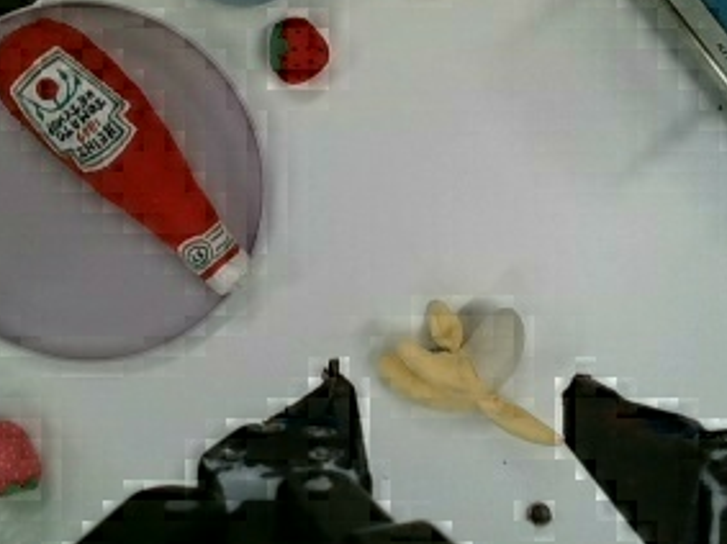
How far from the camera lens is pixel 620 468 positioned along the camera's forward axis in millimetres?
159

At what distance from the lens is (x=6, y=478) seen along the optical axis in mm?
532

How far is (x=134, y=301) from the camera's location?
558 mm

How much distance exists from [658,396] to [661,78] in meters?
0.232

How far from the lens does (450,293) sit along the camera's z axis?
1.895 feet

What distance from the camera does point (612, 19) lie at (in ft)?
1.963

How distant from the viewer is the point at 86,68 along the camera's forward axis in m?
0.508

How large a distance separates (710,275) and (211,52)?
397 millimetres

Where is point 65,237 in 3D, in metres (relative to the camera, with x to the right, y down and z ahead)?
(-0.212, -0.025, 0.552)

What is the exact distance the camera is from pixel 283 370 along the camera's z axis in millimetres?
566

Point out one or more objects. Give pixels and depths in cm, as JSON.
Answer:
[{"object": "banana", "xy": [458, 373], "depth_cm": 56.1}, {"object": "ketchup bottle", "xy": [119, 147], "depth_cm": 51.0}, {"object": "grey plate", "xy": [11, 263], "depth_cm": 54.7}]

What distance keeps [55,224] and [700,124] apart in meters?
0.472

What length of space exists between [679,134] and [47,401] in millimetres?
497

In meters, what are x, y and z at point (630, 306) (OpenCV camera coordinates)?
(0.192, 0.025, 0.588)

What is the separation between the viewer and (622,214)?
0.592 meters
